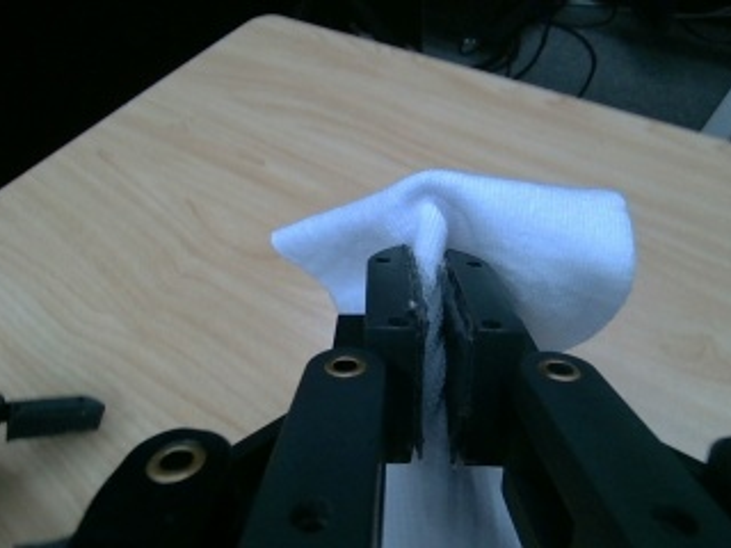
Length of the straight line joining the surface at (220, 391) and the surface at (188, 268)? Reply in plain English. The distance separating the surface at (220, 391) and the surface at (188, 268) is roughly 96 mm.
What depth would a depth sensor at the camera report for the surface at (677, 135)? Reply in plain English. The surface at (677, 135) has a depth from the camera of 334 mm.
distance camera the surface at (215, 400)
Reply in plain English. The estimated depth of the surface at (215, 400) from the camera is 269 mm.
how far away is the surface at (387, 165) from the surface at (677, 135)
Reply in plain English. The Euclidean distance from the surface at (677, 135) to the surface at (387, 165) measures 202 mm.
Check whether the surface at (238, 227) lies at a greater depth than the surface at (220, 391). yes
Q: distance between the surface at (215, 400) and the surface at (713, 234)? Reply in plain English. distance from the surface at (215, 400) to the surface at (713, 234) is roughly 300 mm
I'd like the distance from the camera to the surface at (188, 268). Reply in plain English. From the viewpoint of this photo, the surface at (188, 268) is 329 mm away.
